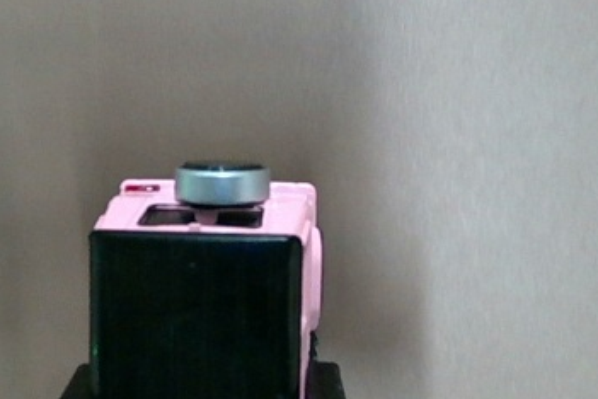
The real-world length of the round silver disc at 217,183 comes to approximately 2 centimetres.
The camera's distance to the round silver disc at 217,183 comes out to 13 centimetres.
